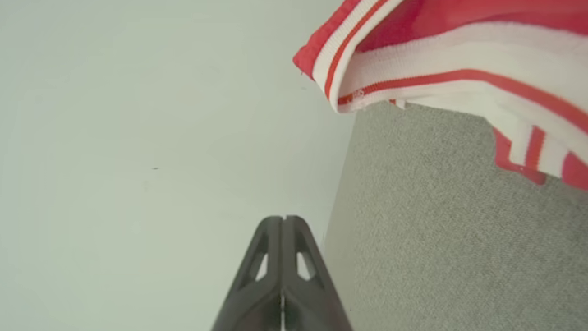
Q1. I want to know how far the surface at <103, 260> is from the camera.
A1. 62.7 cm.

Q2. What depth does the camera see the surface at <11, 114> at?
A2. 53.1 cm.

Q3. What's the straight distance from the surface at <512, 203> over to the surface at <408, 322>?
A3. 12.3 cm.

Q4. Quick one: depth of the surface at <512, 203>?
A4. 17.4 cm.

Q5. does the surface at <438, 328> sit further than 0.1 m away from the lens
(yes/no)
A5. Yes.

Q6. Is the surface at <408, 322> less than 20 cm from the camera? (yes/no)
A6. No.

